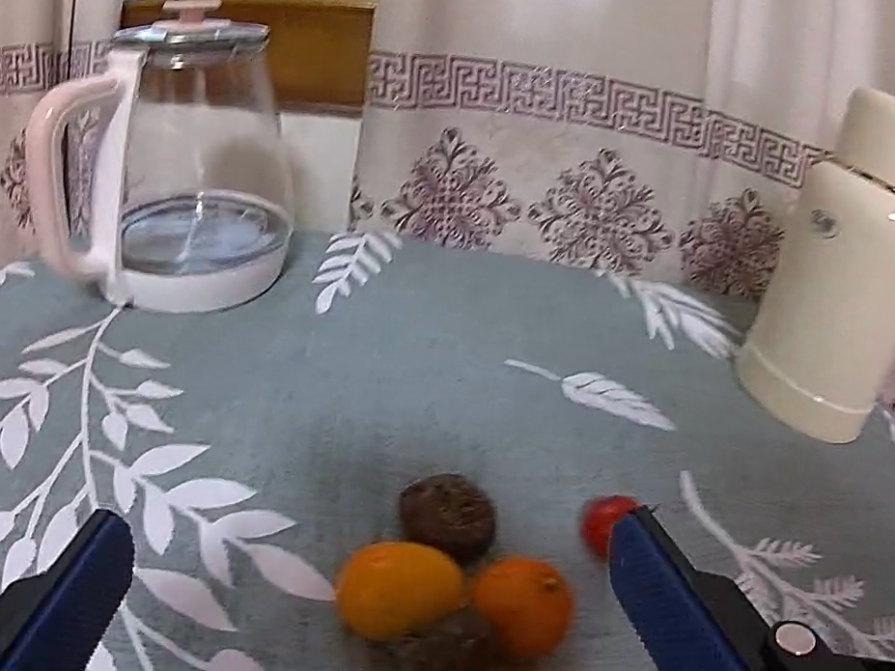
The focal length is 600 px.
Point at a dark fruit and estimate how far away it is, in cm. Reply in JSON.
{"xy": [444, 512], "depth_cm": 23.4}
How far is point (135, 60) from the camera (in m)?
0.310
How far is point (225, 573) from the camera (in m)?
0.217
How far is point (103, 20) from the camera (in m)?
0.497
